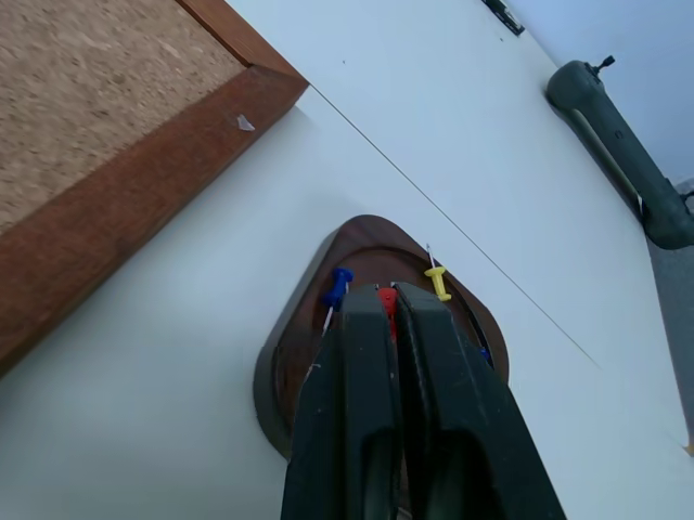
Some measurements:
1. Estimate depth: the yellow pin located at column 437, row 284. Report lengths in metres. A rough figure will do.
0.17 metres.
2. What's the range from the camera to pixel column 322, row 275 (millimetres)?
134 millimetres.
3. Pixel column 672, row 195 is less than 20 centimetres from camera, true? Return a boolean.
False
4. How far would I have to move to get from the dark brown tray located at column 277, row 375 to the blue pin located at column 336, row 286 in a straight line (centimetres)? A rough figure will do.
4 centimetres.
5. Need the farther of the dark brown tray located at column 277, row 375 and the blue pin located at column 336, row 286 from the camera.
The blue pin.
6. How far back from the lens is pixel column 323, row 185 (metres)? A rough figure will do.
0.16 metres.
